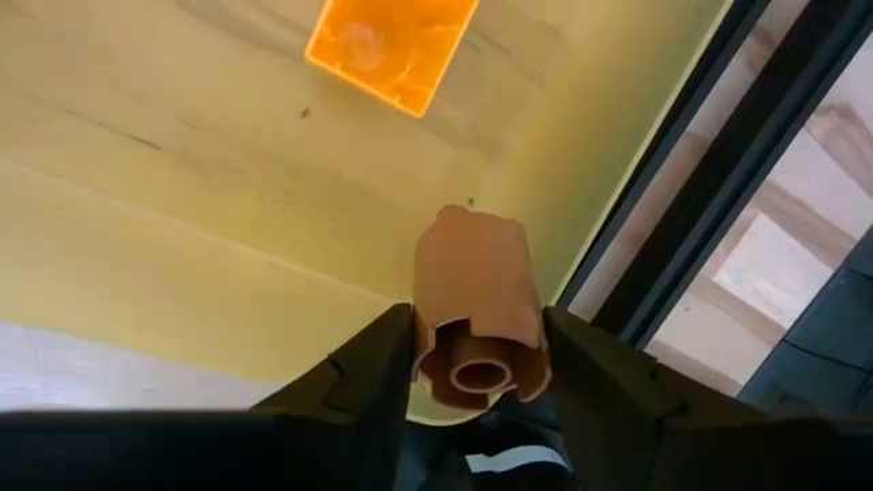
[request] Leaving out the nearer of the orange brick at (389, 49) and the tan-orange round-studded brick at (475, 278) to the camera, is the orange brick at (389, 49) the one left?
[1] yes [2] no
[reply] 1
[request] If a gradient fades the image to black at its bottom edge, which of the orange brick at (389, 49) or the tan-orange round-studded brick at (475, 278) would be dimmed more?
[1] the orange brick [2] the tan-orange round-studded brick
[reply] 2
